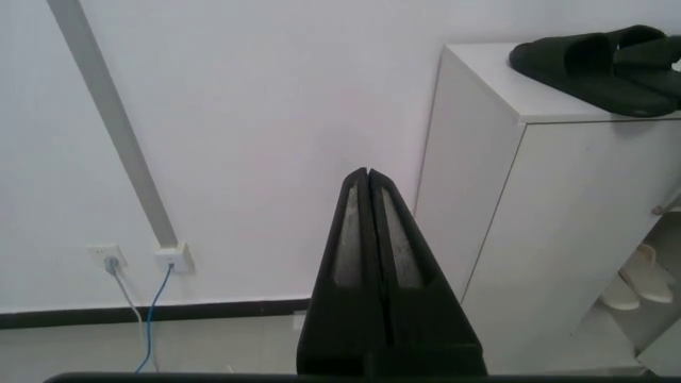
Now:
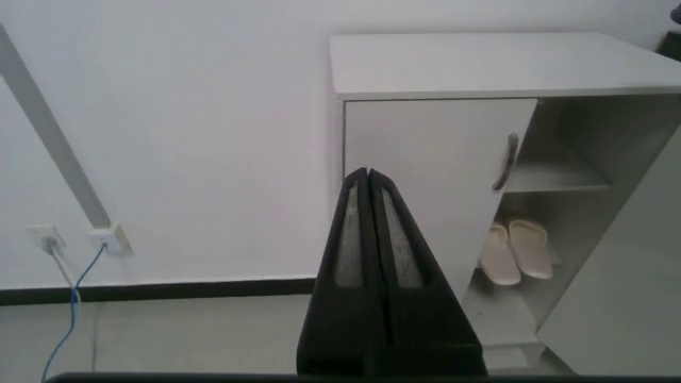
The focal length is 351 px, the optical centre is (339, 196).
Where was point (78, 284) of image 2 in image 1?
[141, 304]
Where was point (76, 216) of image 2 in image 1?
[143, 236]
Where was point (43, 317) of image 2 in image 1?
[101, 338]
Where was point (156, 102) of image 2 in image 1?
[245, 117]
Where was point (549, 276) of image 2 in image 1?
[670, 299]
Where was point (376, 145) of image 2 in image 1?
[545, 171]
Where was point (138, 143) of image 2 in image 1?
[220, 159]
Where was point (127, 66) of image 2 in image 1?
[219, 79]
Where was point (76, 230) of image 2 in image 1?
[141, 250]
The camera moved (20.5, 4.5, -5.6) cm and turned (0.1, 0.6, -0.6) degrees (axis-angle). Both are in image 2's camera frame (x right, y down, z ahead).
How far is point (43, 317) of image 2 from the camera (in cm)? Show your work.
Same point in image 1: (101, 338)
Lens distortion: small
Without the rotation = (101, 338) rotated by (-0.1, -0.6, 0.6) degrees = (94, 337)
Shift in x = 94 - 43 = 51 px
Pixels from centre = 94 - 339 = -245 px
Depth = (focal length * move right - pixels from centre * move ahead) / shift = (351 * 20.5 - (-245) * (-5.6)) / 51 = (7195.5 - 1372) / 51 = 5823.5 / 51 = 114.2 cm
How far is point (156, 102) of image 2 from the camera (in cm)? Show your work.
Same point in image 1: (245, 117)
Lens distortion: small
Without the rotation = (245, 117) rotated by (-0.1, -0.6, 0.6) degrees = (242, 116)
Shift in x = 242 - 156 = 86 px
Pixels from centre = 242 - 339 = -97 px
Depth = (focal length * move right - pixels from centre * move ahead) / shift = (351 * 20.5 - (-97) * (-5.6)) / 86 = (7195.5 - 543.2) / 86 = 6652.3 / 86 = 77.4 cm
